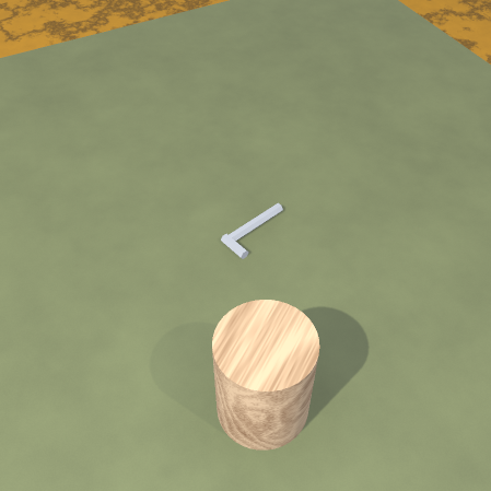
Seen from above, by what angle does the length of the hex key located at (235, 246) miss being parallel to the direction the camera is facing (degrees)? 48
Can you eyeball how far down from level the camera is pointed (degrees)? 49
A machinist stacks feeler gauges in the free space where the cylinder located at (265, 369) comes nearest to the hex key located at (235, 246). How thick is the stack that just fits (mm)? 93
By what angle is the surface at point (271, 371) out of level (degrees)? 0
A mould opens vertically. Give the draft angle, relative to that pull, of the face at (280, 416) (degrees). 0
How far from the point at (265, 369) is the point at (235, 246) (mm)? 161
